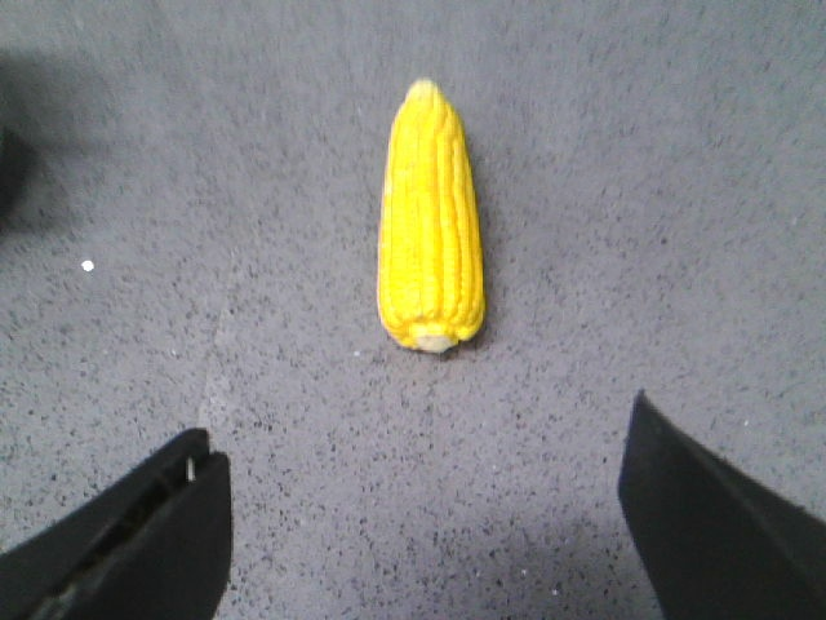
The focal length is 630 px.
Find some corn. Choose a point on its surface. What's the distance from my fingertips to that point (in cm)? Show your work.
Where the fingertips would meet: pixel (425, 469), depth ≈ 11.7 cm
Corn: pixel (431, 291), depth ≈ 28.4 cm
Forward = object depth − fingertip depth = 28.4 − 11.7 = 16.7 cm
Right of the fingertips ≈ 0.7 cm
Down from the fingertips ≈ -3.4 cm
Total distance = √(forward² + right² + down²) = √(16.7² + 0.7² + (-3.4)²) = 17.1 cm
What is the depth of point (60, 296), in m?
0.343
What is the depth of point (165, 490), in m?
0.092
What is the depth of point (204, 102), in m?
0.427
